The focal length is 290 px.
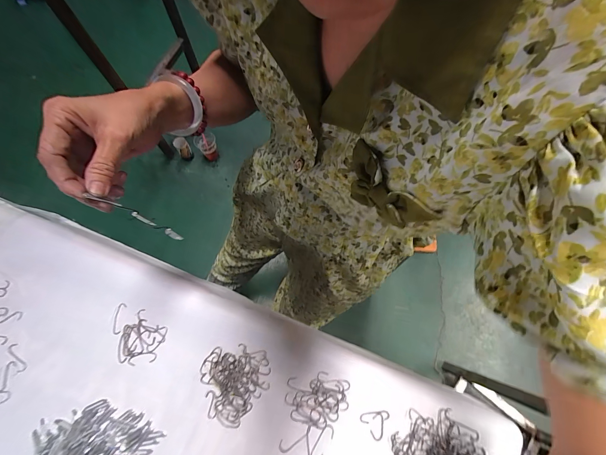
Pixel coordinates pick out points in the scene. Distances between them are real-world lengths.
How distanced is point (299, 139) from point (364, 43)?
0.457 ft

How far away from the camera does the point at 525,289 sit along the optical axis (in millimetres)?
162

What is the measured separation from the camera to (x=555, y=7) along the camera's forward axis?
4.79 inches

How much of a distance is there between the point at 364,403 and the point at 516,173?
1.129 feet

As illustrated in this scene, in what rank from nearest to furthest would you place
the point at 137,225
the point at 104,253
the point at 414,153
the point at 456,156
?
1. the point at 456,156
2. the point at 414,153
3. the point at 104,253
4. the point at 137,225

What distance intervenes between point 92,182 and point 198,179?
4.091 ft

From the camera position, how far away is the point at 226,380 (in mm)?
384

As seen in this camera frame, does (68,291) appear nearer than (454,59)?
No

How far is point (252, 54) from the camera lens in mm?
297

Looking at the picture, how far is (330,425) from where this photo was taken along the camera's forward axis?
0.370 m

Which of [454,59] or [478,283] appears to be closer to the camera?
[454,59]

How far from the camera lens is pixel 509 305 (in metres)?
0.163

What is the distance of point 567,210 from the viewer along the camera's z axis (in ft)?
0.396

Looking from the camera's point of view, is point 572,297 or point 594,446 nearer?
point 572,297

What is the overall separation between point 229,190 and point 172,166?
1.079ft

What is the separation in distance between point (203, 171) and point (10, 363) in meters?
1.129

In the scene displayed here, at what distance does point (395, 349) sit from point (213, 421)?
950mm

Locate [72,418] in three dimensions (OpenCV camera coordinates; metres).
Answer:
(-0.295, 0.243, 0.370)

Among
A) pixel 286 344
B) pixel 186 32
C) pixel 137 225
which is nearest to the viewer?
pixel 286 344

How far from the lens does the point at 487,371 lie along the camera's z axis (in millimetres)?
1154

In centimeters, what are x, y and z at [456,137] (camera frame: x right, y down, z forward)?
(9.6, -5.6, 18.1)

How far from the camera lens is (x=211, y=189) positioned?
55.05 inches

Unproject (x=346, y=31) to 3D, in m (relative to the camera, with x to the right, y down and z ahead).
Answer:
(0.030, -0.136, 0.201)
